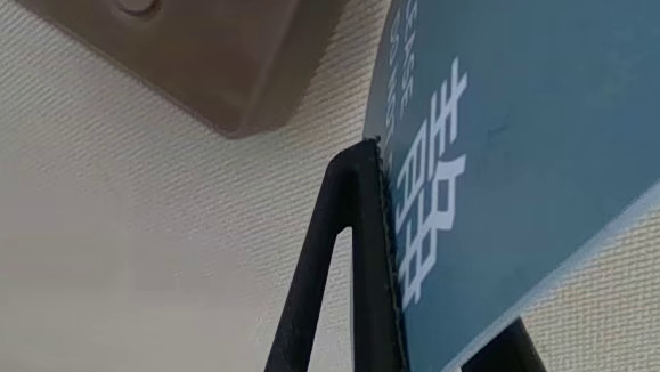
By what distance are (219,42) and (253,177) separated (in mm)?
41

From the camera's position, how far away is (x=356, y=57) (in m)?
0.138

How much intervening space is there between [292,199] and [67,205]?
75 mm

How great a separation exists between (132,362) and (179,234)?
0.062 metres

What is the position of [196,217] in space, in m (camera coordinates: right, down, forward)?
(-0.032, 0.008, 0.178)

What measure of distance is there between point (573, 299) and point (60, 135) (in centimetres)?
13.0

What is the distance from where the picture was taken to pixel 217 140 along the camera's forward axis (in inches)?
6.42

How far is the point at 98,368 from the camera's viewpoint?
235mm

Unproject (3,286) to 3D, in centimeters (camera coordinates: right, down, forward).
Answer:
(-10.9, 3.4, 24.0)

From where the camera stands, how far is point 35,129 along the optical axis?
0.631 ft

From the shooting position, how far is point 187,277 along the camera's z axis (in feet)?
0.626

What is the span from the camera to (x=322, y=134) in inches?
5.86

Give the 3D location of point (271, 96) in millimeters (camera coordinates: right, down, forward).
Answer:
(-11, -16, 134)

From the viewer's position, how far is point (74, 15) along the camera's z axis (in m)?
0.140

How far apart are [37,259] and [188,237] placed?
0.223ft

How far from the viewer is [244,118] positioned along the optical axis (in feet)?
0.442

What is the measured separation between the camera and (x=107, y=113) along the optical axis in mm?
175

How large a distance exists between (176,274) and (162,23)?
0.080 metres
